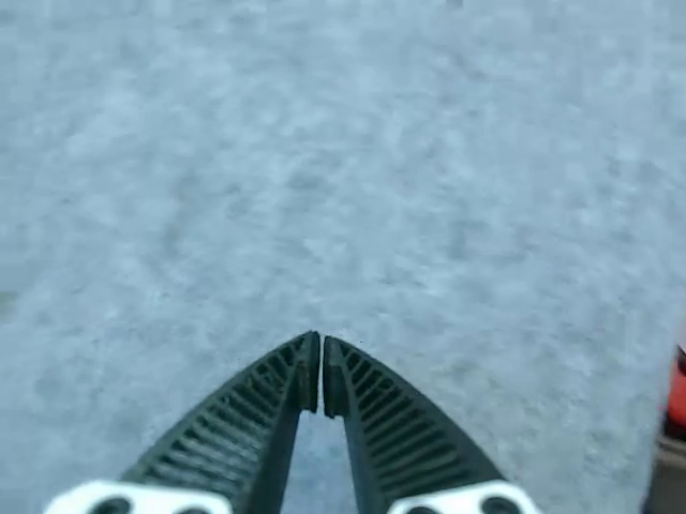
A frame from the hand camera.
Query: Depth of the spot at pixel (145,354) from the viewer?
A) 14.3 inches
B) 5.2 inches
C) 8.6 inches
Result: B
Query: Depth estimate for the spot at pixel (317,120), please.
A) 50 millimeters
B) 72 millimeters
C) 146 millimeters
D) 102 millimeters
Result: C
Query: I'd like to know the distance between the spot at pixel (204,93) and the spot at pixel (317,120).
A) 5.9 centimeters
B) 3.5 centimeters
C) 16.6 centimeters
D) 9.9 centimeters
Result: B
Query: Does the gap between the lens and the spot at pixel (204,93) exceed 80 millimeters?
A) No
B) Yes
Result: B
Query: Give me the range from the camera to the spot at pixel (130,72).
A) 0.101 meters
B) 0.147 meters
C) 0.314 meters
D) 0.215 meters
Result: B
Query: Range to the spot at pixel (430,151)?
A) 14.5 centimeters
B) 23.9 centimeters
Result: A
